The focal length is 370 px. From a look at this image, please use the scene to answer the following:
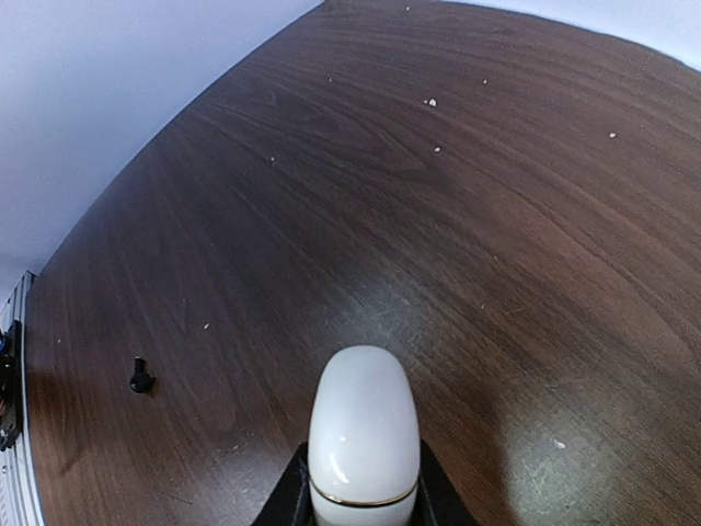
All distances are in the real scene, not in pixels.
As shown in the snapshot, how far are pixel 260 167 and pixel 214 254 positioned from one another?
3.47 inches

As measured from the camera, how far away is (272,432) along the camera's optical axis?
18.6cm

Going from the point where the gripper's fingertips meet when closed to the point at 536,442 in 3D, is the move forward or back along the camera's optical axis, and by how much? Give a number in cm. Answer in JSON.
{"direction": "forward", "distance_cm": 4.6}

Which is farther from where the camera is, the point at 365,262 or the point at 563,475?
the point at 365,262

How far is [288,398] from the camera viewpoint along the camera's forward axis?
0.193 m

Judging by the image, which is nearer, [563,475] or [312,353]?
[563,475]

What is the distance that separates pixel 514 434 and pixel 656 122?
22.6cm

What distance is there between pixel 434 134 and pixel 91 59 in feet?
1.612

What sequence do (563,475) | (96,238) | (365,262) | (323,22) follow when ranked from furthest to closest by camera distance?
(323,22)
(96,238)
(365,262)
(563,475)

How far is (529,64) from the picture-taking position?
257 mm

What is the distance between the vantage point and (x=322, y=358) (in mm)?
198

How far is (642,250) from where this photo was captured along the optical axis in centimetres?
15.7

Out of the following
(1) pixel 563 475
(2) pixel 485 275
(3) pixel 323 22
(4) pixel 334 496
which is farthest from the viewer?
(3) pixel 323 22

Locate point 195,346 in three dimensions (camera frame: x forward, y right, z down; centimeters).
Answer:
(23.7, -11.1, 6.0)

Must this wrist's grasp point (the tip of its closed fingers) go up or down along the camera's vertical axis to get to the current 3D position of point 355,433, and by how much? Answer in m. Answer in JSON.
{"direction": "up", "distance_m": 0.021}

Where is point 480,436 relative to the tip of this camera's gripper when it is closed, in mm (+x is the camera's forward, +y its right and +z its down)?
(57, 55, 25)

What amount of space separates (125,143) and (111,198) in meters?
0.113

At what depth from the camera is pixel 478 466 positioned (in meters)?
0.143

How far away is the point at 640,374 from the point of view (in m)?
0.131

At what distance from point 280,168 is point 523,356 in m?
0.231

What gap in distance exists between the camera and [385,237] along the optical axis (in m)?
0.223

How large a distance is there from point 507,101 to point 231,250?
0.236m

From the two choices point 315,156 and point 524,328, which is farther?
point 315,156

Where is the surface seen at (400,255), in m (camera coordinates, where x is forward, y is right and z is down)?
(0.213, 0.026, -0.003)

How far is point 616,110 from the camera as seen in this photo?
0.669ft

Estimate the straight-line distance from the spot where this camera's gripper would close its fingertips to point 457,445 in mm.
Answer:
79

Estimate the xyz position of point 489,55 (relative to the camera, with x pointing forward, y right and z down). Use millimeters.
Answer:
(280, 118, -182)
